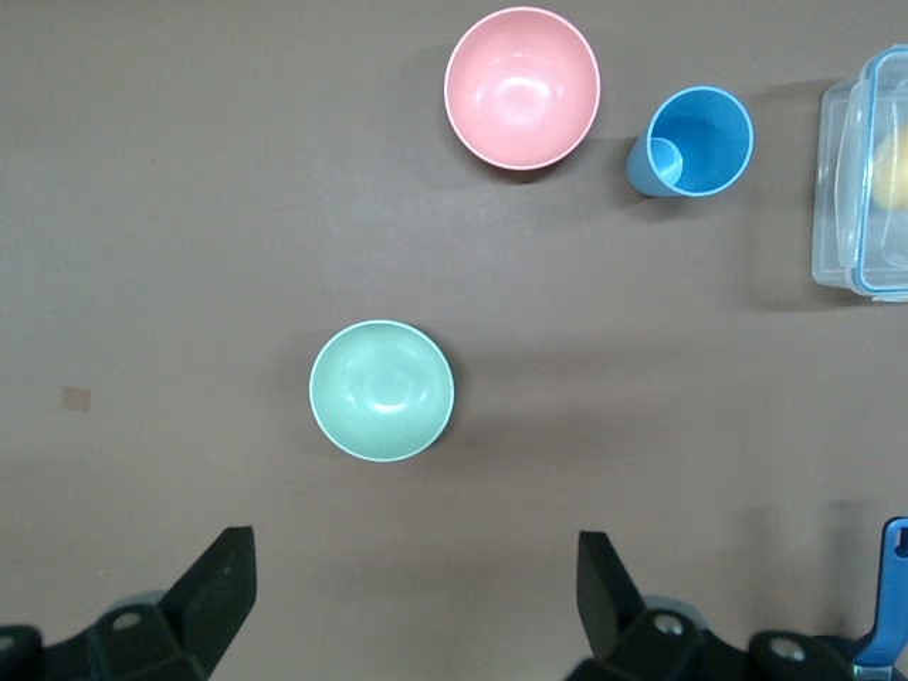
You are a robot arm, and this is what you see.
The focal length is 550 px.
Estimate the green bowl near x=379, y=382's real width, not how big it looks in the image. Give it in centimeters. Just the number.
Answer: 13.8
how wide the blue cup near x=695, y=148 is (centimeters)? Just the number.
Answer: 8.7
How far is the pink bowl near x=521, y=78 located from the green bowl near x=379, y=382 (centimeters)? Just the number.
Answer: 32.5
